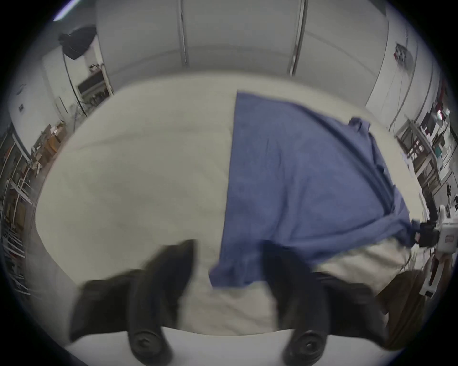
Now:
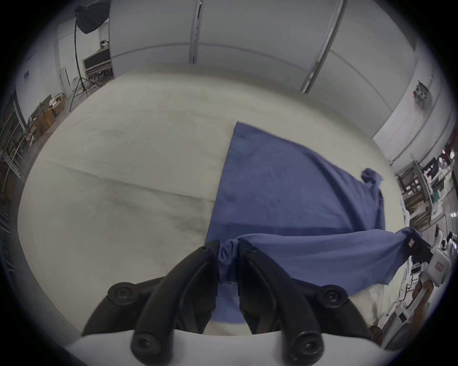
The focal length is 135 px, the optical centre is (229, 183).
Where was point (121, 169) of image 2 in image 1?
[162, 126]
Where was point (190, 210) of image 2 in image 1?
[220, 134]
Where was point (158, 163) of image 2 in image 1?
[190, 118]
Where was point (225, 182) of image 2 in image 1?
[239, 120]
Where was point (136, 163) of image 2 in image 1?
[173, 121]
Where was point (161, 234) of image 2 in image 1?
[201, 148]
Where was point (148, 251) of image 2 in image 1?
[192, 159]
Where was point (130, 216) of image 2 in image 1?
[175, 145]
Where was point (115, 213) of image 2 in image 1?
[161, 147]
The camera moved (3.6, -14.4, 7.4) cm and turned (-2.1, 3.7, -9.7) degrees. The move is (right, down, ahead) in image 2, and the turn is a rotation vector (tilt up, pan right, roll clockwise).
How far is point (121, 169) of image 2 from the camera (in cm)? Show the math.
Match in image 1: (162, 126)
Lens distortion: too large to triangulate
Depth ≈ 18.3 cm
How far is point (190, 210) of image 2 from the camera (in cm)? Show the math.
Match in image 1: (220, 134)
Lens distortion: small
Corrected for the turn = (220, 134) rotated by (2.1, -3.7, 9.7) degrees = (220, 127)
Shift in y = 127 − 210 = -83 px
Pixels from centre = 127 − 183 = -56 px
Depth = (focal length × move down − pixels from centre × move ahead) ÷ shift = (135 × (-14.4) − (-56) × 7.4) ÷ (-83) = (-1944 − (-414.4)) ÷ (-83) = -1529.6 ÷ (-83) = 18.4 cm
